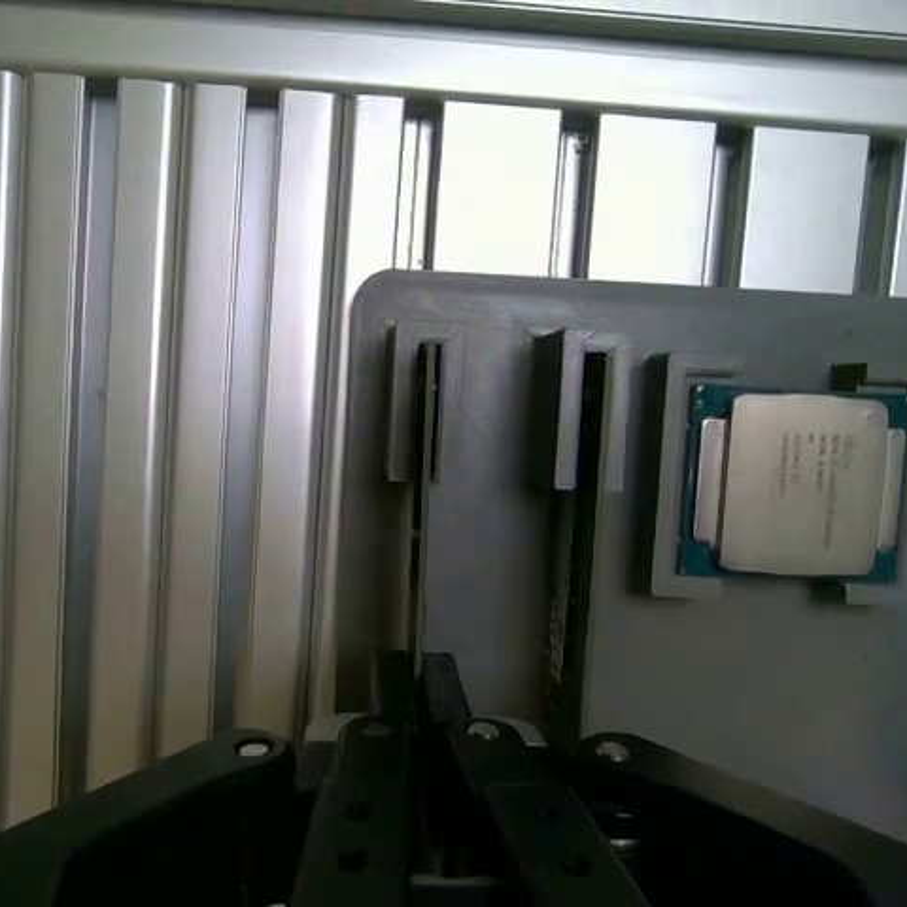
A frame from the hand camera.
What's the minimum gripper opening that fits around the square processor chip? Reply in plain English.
roughly 0.051 metres
